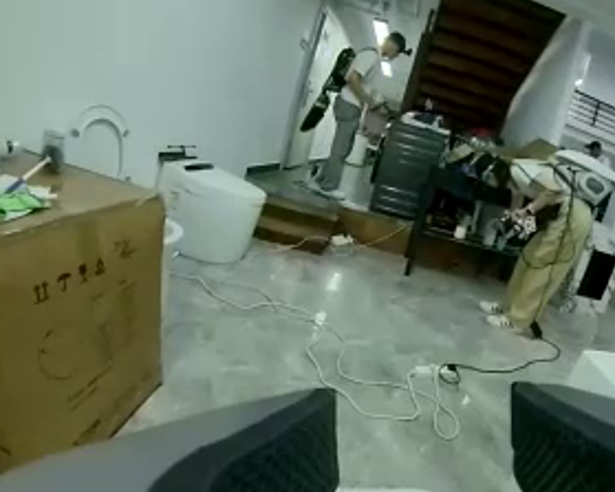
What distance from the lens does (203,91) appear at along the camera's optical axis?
2220 millimetres

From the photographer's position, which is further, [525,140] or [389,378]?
[525,140]

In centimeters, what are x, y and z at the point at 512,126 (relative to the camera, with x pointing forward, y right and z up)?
(359.4, 258.3, 160.2)

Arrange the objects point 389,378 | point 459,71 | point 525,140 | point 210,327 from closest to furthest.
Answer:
point 389,378, point 210,327, point 525,140, point 459,71

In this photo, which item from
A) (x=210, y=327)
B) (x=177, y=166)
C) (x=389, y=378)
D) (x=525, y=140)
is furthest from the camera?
(x=525, y=140)

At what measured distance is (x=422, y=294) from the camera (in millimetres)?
2161

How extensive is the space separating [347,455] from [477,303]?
1622 millimetres

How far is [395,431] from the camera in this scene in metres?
1.050

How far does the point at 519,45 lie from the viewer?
2.709 meters

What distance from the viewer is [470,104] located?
3.812 metres

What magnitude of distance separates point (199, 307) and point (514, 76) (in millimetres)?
4049

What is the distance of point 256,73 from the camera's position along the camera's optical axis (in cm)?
277.6

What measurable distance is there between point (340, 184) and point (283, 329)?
220.8 cm

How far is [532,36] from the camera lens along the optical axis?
257.4 cm

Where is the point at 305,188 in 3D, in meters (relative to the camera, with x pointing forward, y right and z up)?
(3.377, -0.032, 0.569)

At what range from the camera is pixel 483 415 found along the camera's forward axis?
111.5 cm

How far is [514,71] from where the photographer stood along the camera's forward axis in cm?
308.5

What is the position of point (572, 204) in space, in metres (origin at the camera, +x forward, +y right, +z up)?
(1.421, 1.428, 0.232)

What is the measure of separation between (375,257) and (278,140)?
1.843 m

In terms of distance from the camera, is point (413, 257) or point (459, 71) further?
point (459, 71)

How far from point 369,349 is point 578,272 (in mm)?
1957

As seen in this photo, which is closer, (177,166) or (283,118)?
(177,166)

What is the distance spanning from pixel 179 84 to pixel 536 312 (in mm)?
2600
